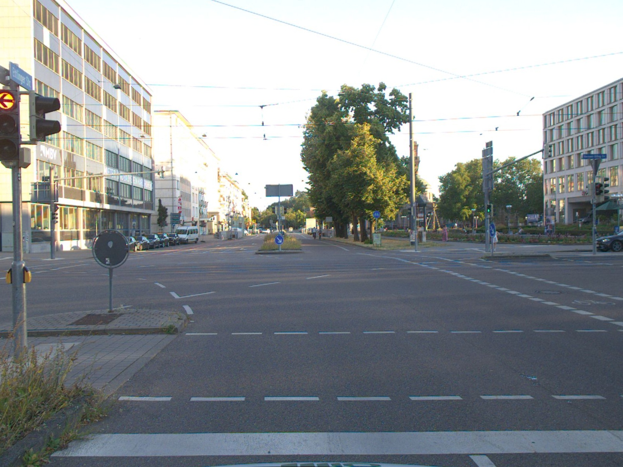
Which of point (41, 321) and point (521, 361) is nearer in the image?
point (521, 361)

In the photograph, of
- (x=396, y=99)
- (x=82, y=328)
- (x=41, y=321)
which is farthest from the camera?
(x=396, y=99)

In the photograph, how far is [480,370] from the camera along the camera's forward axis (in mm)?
7316

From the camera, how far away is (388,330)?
395 inches

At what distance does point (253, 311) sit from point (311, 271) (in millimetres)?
10095

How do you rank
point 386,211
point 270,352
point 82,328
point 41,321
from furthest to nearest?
point 386,211
point 41,321
point 82,328
point 270,352

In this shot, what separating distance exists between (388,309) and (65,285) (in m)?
10.6

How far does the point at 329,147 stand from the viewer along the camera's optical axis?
2770 inches

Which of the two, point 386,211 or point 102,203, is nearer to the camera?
point 386,211

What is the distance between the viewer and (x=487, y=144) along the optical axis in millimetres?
44473

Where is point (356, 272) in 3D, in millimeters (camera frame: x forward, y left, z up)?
(21700, -1529, -1274)

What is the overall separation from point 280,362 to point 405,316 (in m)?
4.48

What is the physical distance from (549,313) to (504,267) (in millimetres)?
10962

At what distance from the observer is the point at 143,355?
788 cm

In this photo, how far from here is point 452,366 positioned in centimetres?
743

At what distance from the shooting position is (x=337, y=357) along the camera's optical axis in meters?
7.93

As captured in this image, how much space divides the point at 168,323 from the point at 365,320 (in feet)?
11.2

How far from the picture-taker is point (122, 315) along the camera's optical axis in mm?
11049

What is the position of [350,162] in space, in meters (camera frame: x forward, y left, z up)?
(60.72, -3.74, 6.50)

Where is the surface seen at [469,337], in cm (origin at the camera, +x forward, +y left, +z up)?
(935, -233, -147)

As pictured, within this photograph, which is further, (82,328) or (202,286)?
(202,286)

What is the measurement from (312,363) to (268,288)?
9055mm

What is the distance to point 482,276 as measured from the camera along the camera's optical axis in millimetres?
19661
